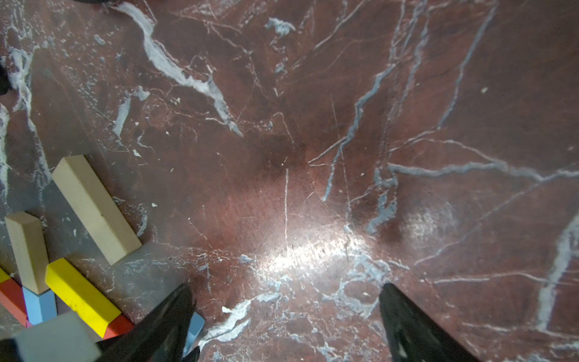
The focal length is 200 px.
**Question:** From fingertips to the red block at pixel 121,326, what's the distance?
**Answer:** Looks like 23 cm.

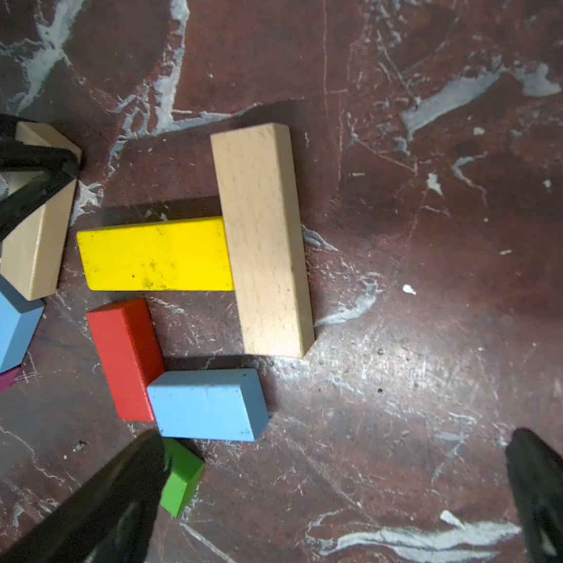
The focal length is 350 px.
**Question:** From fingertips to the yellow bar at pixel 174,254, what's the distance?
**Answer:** Looks like 11 cm.

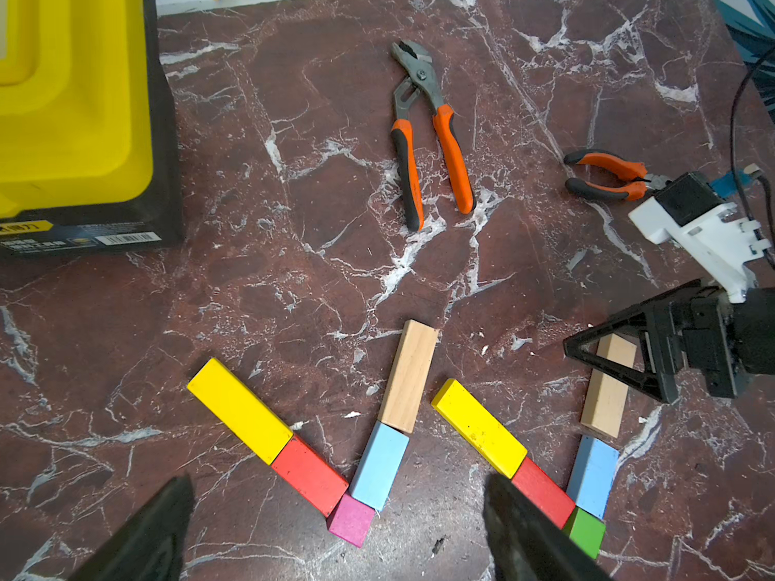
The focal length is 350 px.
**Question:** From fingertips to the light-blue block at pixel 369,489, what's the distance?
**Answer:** Looks like 22 cm.

